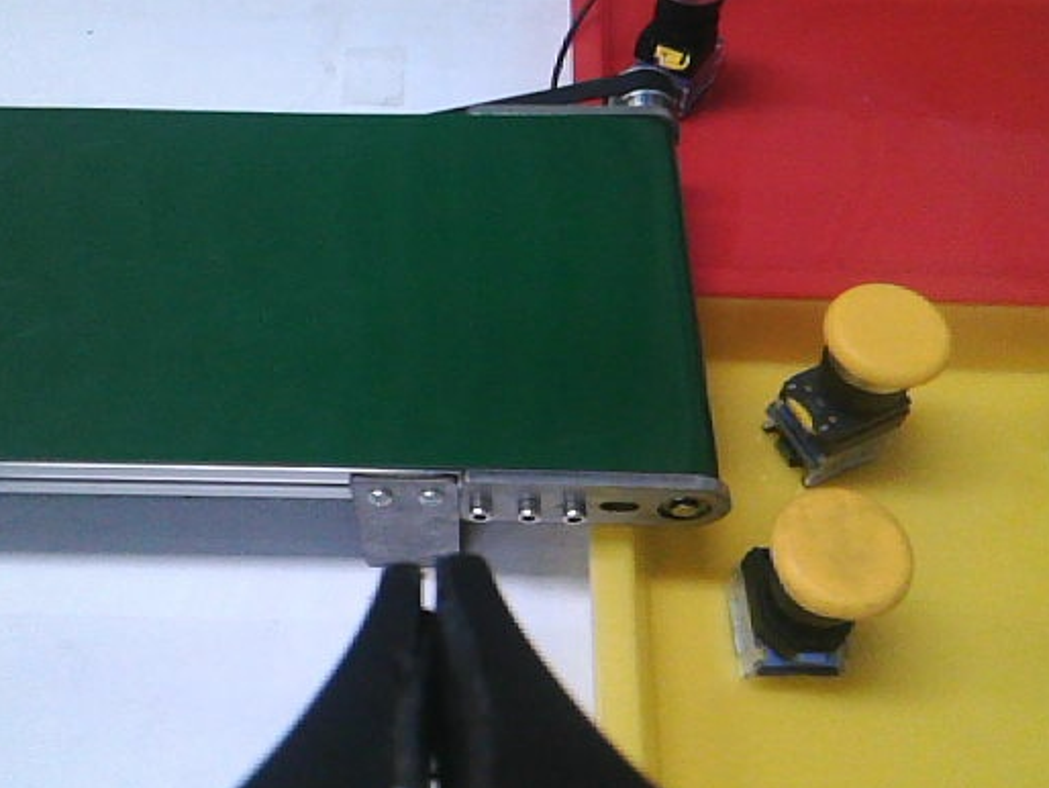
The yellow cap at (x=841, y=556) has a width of 0.04 m.
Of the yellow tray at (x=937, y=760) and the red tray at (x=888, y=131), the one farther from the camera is the red tray.
